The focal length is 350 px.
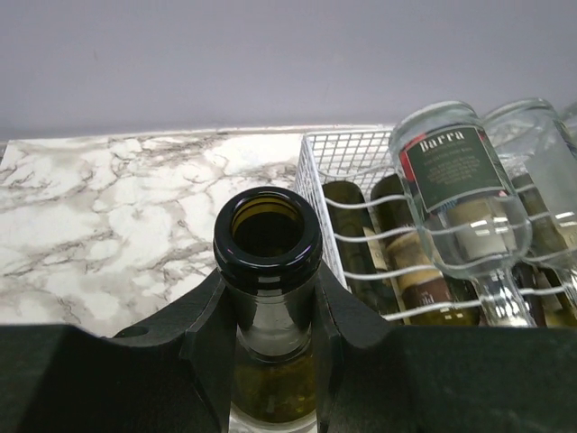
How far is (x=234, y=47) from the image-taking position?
452 mm

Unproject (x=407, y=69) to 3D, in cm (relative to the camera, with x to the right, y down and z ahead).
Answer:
(17.2, -22.4, 51.9)

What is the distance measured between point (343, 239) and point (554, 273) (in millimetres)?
235

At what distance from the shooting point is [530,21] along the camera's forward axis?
0.48 meters

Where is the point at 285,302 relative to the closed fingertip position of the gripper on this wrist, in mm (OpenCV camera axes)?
(5, 4, -50)

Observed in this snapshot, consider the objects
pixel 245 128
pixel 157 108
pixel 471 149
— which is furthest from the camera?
pixel 245 128

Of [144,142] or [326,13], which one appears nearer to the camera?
[326,13]

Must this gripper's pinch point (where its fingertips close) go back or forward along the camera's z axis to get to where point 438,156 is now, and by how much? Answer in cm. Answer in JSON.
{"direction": "forward", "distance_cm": 17.1}

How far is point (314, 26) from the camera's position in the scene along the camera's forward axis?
44.4 centimetres

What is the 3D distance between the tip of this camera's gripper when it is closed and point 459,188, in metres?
0.22

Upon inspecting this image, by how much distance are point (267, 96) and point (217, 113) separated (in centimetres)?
8.1

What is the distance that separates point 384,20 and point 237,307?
1.516 feet

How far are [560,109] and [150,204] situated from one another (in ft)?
2.40

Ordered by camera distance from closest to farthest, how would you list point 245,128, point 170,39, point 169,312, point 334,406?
point 334,406, point 169,312, point 170,39, point 245,128

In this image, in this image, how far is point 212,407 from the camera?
7.9 cm

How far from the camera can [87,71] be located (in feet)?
1.48

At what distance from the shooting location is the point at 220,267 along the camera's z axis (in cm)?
9.4

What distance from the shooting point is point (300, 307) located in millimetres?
107

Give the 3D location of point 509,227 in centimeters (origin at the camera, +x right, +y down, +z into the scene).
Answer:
(18.3, 0.6, 29.3)

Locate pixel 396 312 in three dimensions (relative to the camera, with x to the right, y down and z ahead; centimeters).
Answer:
(10.6, 9.3, 35.8)

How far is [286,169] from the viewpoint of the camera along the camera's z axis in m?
0.53

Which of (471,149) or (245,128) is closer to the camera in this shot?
(471,149)

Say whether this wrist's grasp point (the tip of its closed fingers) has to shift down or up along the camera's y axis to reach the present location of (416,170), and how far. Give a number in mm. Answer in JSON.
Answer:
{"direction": "up", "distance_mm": 67}

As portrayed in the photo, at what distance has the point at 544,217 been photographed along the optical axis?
35.2cm

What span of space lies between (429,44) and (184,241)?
43.0 cm

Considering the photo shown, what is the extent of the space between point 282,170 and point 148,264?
229 mm

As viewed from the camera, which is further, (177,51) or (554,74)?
(554,74)
